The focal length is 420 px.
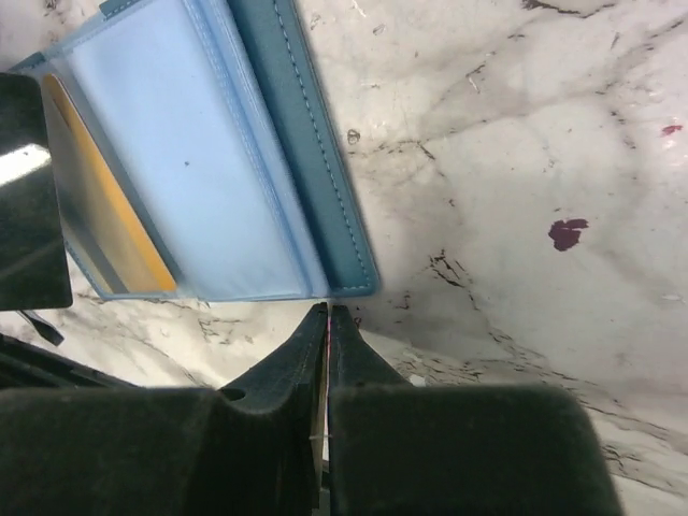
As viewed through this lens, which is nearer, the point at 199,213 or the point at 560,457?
the point at 560,457

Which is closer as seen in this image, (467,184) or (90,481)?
(90,481)

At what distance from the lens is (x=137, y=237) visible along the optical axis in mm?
165

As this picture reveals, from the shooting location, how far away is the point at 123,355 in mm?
248

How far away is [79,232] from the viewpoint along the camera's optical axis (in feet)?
0.596

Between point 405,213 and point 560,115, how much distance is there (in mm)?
46

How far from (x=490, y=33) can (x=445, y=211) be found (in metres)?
0.044

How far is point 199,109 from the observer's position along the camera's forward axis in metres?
0.124

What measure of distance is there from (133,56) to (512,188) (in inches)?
4.51

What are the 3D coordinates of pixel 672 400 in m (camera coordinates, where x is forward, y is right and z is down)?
(0.115, 0.090, 0.039)

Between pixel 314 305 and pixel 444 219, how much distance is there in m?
0.060

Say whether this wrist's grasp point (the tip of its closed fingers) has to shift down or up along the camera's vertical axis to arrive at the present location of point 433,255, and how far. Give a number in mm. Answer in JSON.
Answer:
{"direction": "up", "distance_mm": 21}

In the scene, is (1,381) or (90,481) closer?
(90,481)

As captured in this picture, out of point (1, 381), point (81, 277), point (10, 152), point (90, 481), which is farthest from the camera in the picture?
point (1, 381)

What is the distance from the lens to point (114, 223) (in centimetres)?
16.6

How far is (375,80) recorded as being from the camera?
10.6cm

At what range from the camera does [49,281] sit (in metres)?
0.155

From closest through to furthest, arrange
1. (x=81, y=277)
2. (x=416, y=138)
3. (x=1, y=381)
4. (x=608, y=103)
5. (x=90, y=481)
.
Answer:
(x=90, y=481), (x=608, y=103), (x=416, y=138), (x=81, y=277), (x=1, y=381)

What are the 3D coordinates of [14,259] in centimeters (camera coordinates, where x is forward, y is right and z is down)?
(14.7, -11.8, -0.1)

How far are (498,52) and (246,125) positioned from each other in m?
0.070

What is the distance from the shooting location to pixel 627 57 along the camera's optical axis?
83 millimetres

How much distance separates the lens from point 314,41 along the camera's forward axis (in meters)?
0.107

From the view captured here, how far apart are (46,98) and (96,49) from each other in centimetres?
3.4

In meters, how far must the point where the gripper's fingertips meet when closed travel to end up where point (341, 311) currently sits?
0.010

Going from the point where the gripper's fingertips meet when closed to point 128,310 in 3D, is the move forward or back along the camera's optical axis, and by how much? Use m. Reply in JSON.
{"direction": "forward", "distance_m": 0.068}

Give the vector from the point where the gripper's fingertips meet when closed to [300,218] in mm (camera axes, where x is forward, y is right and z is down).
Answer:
(-19, -9, -33)

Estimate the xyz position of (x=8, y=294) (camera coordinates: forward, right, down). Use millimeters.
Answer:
(151, -123, 12)
